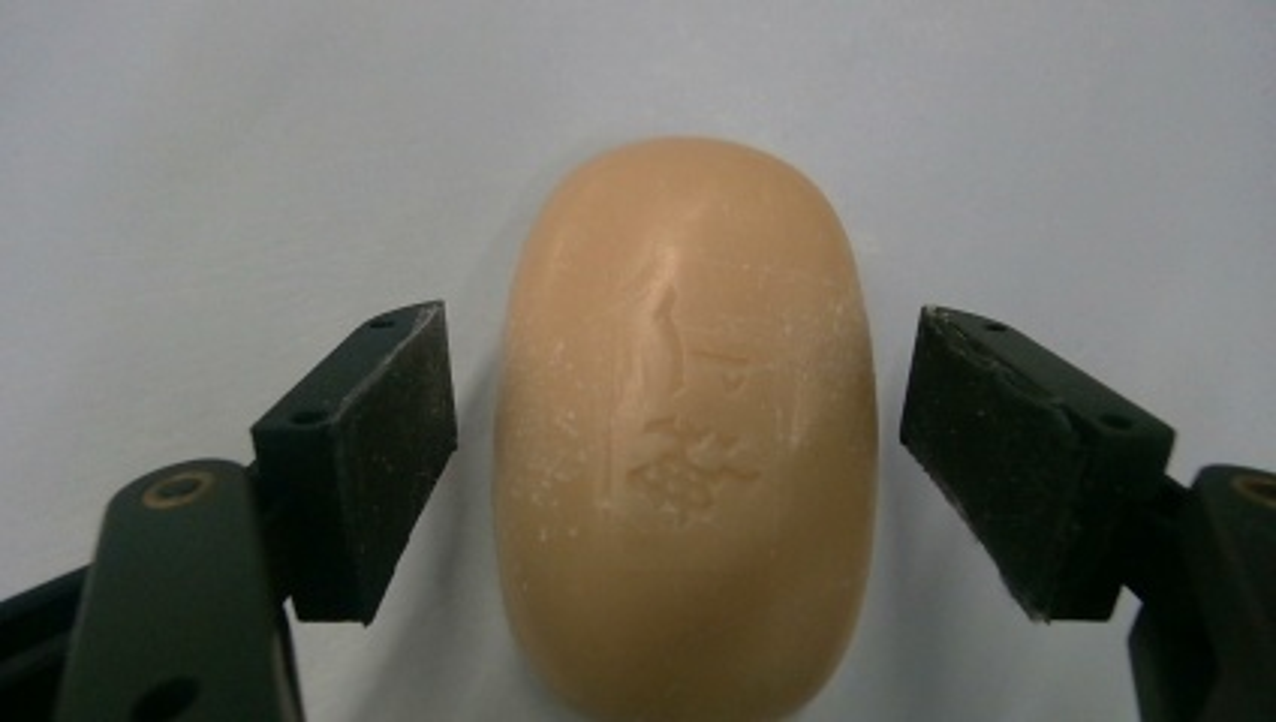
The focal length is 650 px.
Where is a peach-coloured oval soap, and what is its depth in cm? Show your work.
Pixel: (684, 431)
Edge pixels: (495, 430), (874, 430)
Span in pixels = 874 - 495 = 379 px
Physical span: about 5.2 cm
Depth = focal length * physical span / span in pixels = 650 * 5.2 / 379 = 8.9 cm
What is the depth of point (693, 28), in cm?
13.5
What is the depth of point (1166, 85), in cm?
13.7
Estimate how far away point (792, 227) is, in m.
0.092
